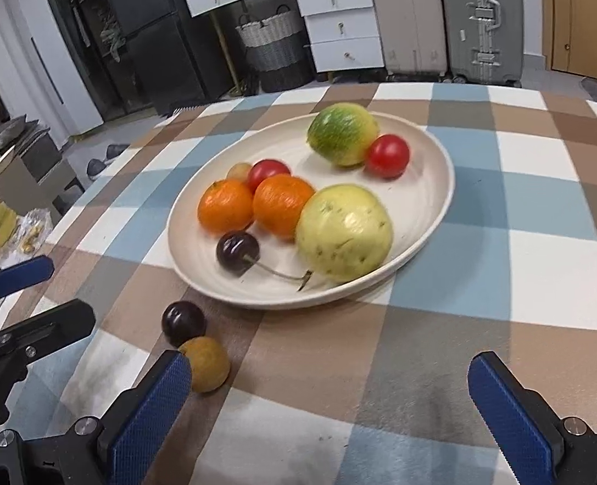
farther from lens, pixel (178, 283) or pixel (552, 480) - Pixel (178, 283)
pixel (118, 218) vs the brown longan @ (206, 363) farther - Pixel (118, 218)
